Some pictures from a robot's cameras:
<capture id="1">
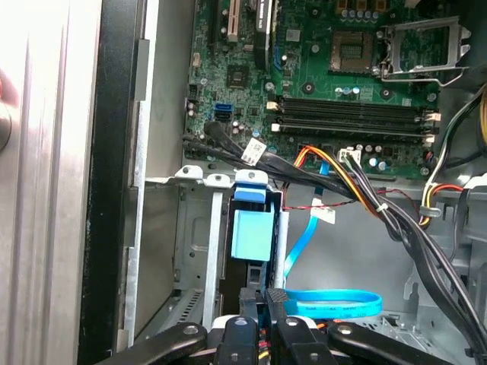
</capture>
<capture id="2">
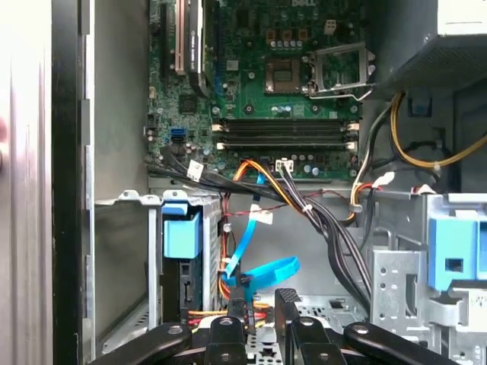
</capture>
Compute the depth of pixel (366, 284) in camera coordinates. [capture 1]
31.5 centimeters
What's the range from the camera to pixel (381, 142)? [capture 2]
34.3 centimeters
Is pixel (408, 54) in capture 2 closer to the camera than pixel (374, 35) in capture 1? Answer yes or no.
Yes
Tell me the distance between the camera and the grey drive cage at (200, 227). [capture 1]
32.2 centimeters
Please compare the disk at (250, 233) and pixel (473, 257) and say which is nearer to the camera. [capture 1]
The disk at (250, 233)
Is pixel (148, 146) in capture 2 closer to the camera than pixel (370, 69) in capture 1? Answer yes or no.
No
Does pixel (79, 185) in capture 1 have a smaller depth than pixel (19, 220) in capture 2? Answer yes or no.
Yes
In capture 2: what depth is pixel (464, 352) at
19.6 centimeters
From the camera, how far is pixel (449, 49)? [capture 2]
21.5 centimeters
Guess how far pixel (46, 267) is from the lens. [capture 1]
34.1 centimeters
